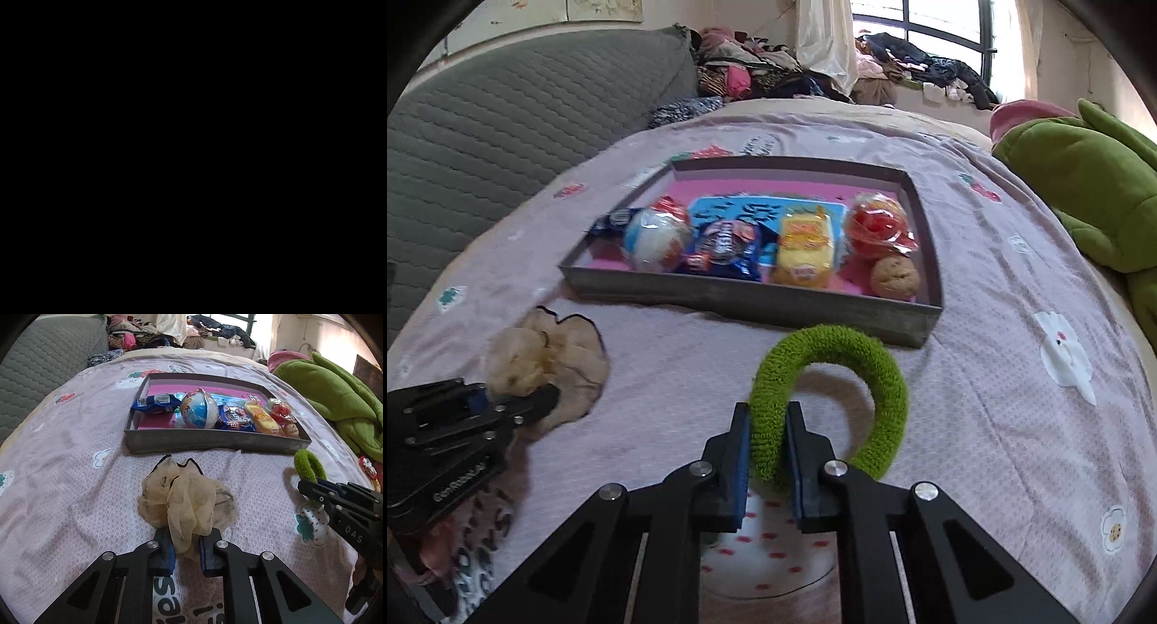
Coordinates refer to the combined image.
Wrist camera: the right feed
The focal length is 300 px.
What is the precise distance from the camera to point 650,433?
0.136 m

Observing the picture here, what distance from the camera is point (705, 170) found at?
1.096ft

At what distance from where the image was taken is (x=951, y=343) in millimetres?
163

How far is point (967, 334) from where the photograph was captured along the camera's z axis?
0.166m

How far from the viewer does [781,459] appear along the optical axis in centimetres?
10.2

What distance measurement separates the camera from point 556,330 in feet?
0.502

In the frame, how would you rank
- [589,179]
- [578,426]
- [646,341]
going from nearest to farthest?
[578,426] < [646,341] < [589,179]

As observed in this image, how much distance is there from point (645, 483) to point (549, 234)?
0.372m

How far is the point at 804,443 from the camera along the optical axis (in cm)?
8.9

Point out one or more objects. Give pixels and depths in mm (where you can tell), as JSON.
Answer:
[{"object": "fuzzy green hair ring", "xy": [869, 378]}, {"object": "grey tray", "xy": [752, 300], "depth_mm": 176}]

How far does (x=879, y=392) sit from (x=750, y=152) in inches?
17.15

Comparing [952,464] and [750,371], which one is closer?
[952,464]

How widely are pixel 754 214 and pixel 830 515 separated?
0.266 metres

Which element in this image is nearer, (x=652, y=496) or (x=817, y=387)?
(x=652, y=496)

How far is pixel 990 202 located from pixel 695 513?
0.459m

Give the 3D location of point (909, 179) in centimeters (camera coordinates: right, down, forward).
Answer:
(15.1, -16.8, 25.8)

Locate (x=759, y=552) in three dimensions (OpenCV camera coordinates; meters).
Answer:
(-0.004, 0.087, 0.094)

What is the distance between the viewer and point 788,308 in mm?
174
